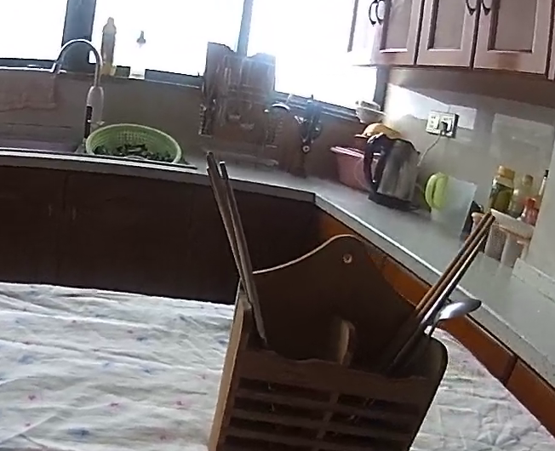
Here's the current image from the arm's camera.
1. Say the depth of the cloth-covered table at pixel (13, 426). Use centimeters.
About 33.9 cm from the camera.
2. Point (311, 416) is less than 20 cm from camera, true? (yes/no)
no
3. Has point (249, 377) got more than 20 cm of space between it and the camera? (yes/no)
yes
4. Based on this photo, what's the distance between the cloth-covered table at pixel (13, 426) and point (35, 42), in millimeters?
It comes to 1962 mm.
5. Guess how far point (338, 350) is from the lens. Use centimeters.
34.4 cm, roughly.
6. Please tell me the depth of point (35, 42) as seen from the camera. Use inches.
It's about 74.9 in away.
